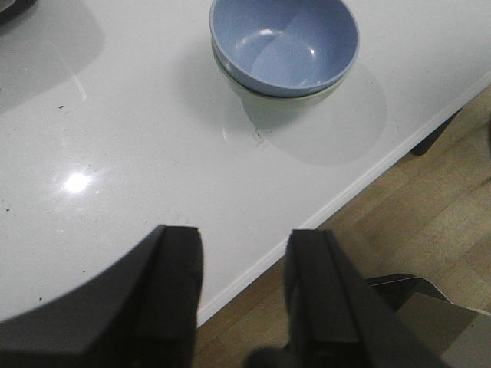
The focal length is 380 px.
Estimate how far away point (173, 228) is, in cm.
11.0
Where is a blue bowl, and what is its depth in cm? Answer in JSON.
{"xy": [281, 47], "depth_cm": 39.6}
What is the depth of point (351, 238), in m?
1.129
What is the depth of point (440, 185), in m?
1.204
